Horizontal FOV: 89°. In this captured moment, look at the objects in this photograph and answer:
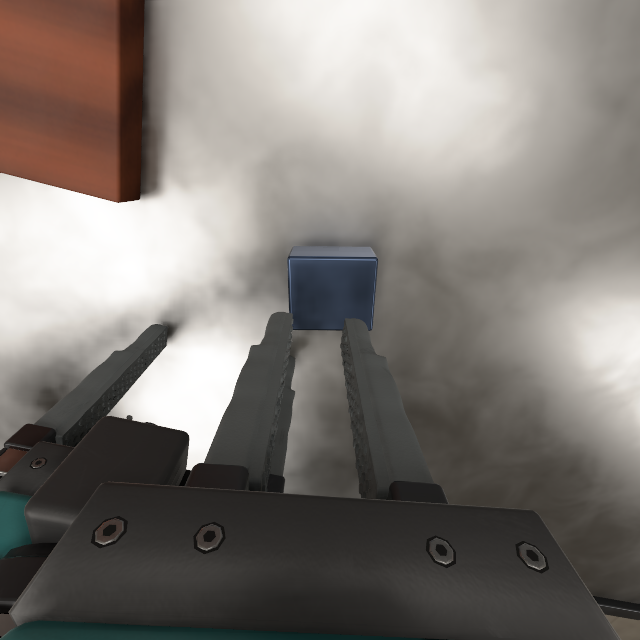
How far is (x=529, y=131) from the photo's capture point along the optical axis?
0.571 ft

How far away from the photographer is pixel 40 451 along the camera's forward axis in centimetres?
11.8

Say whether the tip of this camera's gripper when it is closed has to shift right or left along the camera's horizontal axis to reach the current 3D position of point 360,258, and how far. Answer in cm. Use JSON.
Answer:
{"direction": "right", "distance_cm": 2.3}

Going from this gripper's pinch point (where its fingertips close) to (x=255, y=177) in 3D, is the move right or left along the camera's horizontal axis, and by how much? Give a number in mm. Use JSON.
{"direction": "left", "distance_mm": 36}

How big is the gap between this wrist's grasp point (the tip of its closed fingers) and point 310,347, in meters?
0.07

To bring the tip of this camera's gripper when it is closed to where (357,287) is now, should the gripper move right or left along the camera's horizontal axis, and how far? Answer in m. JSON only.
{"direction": "right", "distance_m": 0.022}

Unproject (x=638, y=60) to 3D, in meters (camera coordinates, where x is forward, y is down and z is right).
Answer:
(0.161, -0.130, 0.159)

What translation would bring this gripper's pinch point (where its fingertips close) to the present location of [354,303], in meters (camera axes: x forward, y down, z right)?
(0.017, -0.015, 0.021)

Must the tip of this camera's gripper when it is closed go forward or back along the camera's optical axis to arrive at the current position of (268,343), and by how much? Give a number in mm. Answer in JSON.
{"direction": "back", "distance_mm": 38}

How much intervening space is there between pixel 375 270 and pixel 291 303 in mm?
51

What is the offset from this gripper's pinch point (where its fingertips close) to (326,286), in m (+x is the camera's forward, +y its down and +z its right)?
(0.013, -0.024, 0.005)

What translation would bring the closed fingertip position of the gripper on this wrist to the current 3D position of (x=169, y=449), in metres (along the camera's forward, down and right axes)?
(-0.060, 0.038, -0.049)

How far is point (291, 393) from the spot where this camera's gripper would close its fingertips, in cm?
5.1

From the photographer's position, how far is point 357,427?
0.332ft

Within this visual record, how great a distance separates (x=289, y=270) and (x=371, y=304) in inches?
1.99

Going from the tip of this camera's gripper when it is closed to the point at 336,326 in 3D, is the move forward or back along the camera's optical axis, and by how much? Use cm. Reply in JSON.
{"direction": "forward", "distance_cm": 2.3}

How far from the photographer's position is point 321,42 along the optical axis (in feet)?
0.52

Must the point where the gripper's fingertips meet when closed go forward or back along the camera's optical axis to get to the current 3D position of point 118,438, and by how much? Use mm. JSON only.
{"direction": "back", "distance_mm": 61}

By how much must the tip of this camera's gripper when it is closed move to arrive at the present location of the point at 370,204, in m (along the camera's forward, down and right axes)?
(0.023, -0.074, 0.031)

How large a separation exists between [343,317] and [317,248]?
45 mm
